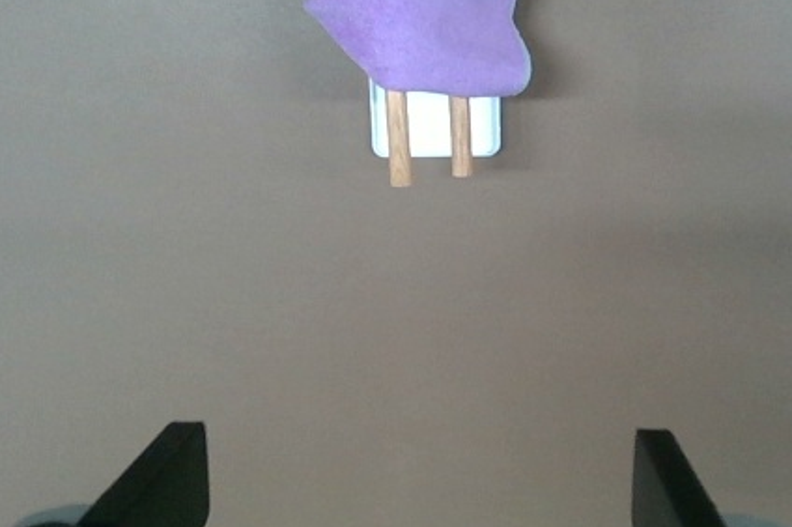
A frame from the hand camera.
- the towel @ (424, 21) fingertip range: 33.7 centimeters
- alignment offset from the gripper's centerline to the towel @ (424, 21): 1.8 centimeters left and 14.5 centimeters up
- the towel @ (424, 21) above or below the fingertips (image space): above
